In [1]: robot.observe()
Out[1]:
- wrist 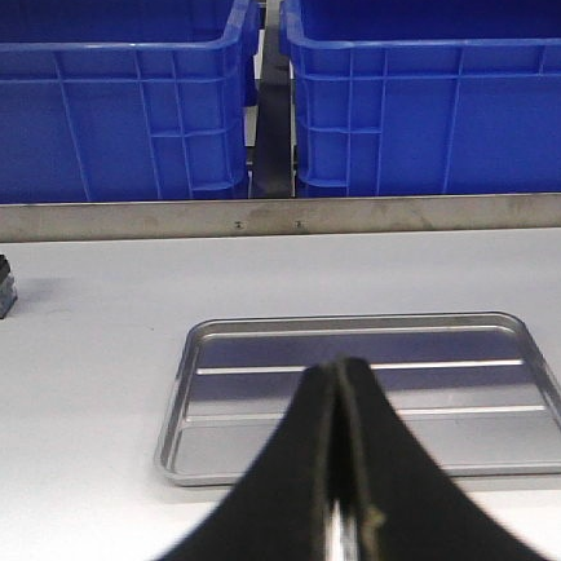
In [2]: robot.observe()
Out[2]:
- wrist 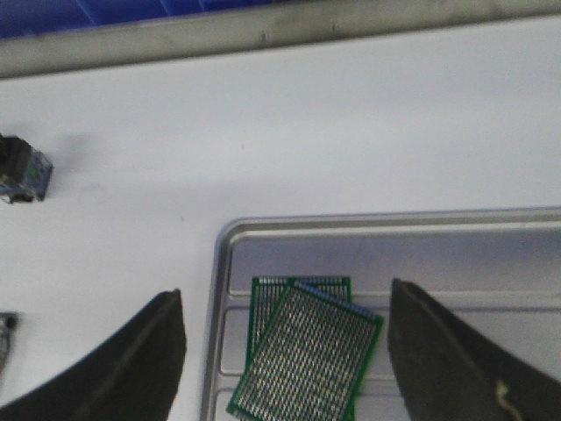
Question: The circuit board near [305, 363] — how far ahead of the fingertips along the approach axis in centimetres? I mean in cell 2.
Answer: 9.4

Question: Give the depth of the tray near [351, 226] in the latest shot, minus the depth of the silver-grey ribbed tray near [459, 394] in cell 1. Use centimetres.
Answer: -12.4

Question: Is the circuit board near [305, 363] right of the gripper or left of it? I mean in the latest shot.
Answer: right

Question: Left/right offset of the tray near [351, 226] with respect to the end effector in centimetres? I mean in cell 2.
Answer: right by 4.2

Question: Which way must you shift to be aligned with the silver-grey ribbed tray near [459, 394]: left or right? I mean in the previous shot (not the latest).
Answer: right

